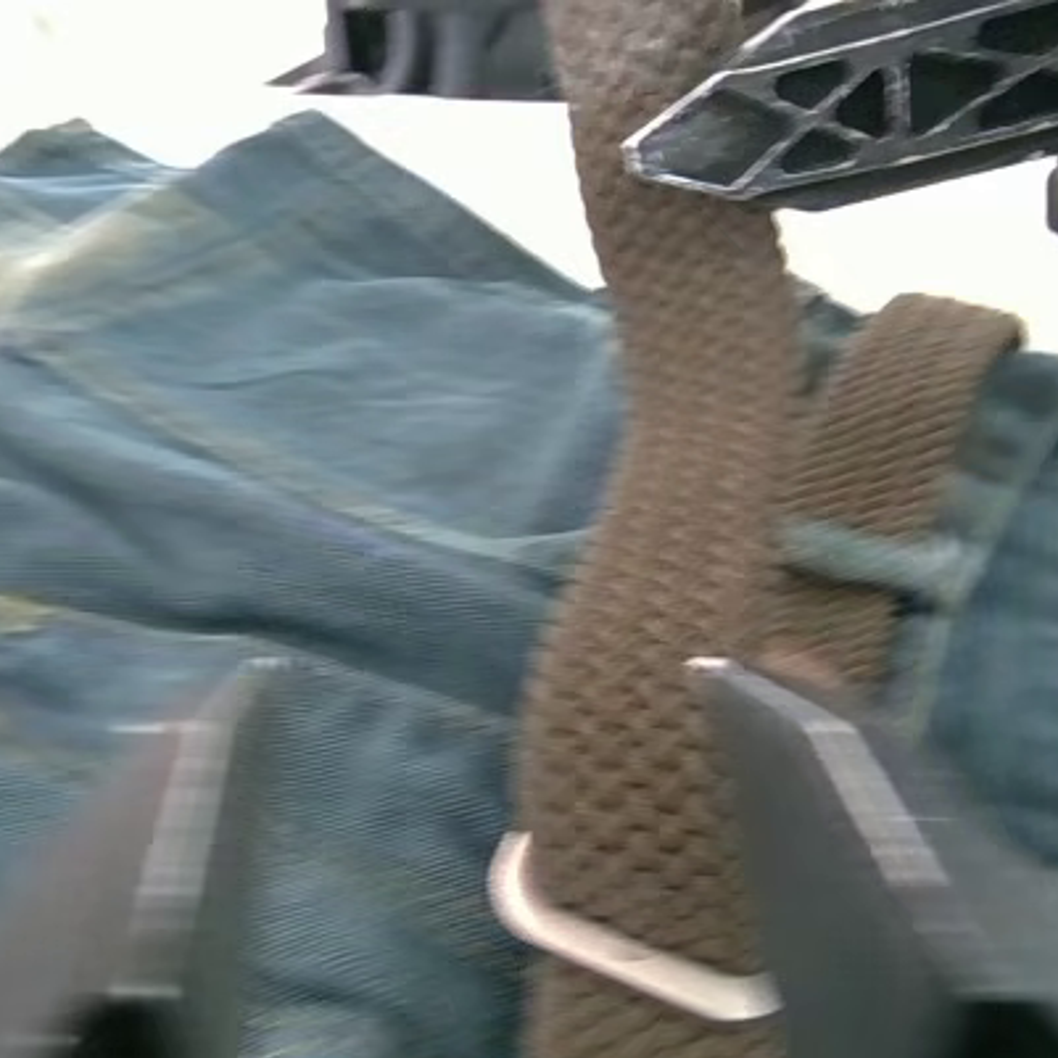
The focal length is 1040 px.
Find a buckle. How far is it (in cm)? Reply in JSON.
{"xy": [621, 951], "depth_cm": 13.8}
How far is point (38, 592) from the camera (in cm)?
22.4
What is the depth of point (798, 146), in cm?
16.0
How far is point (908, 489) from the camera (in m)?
0.220
